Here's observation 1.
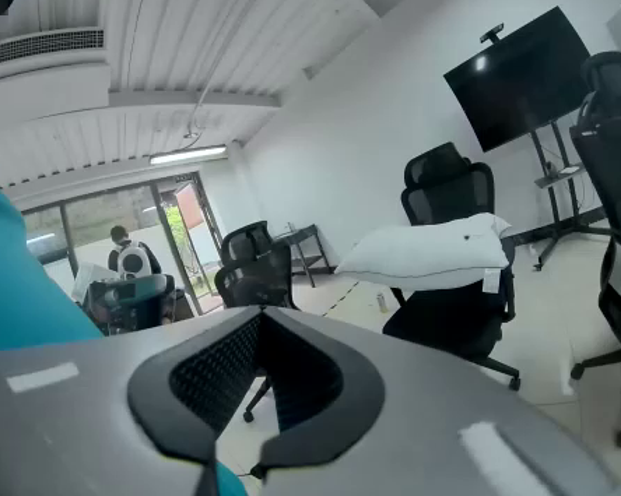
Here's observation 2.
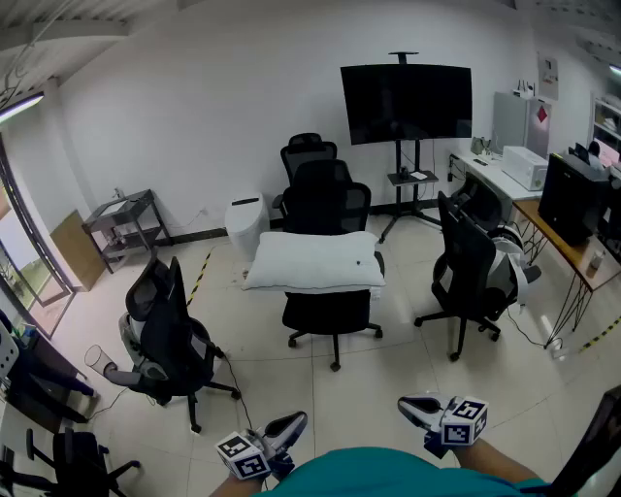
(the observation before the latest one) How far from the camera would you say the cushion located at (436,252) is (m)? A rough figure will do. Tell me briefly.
Maybe 0.7 meters.
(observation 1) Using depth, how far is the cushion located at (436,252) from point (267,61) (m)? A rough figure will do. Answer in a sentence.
It's about 2.6 meters.
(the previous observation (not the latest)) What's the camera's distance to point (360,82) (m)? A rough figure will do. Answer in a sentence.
I'd say 2.0 meters.
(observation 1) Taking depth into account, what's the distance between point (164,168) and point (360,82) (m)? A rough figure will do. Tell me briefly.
Looks like 3.3 meters.
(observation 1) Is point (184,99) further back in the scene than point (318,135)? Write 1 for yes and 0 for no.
0
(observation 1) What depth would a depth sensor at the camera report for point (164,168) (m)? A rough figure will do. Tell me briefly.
About 2.9 meters from the camera.
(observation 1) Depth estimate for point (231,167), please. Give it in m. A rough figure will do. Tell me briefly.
Estimated at 3.7 meters.
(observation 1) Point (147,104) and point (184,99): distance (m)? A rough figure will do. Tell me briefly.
Roughly 0.4 meters in a straight line.
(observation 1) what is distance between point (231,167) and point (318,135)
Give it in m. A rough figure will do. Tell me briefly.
About 2.0 meters, straight-line.
